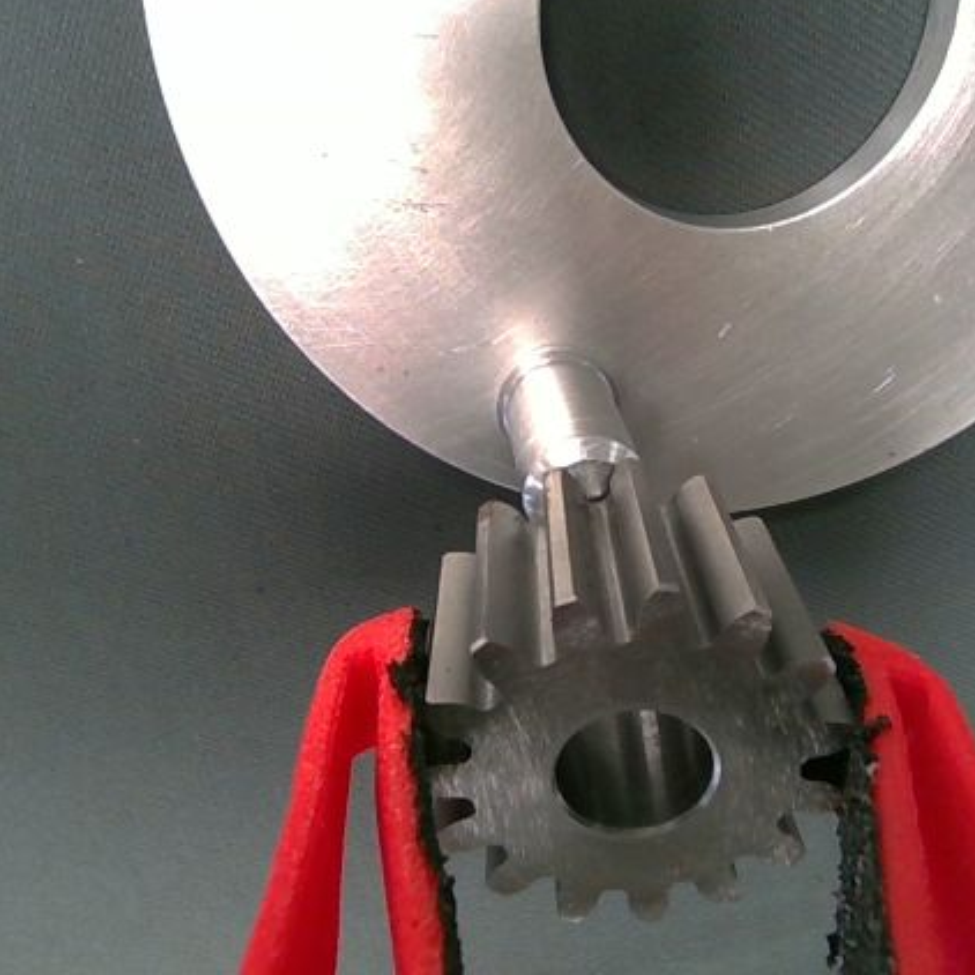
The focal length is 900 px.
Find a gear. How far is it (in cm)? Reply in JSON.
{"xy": [634, 680], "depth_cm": 7.8}
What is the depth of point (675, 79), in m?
0.110
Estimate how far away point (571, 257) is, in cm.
11.2
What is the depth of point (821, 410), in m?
0.125
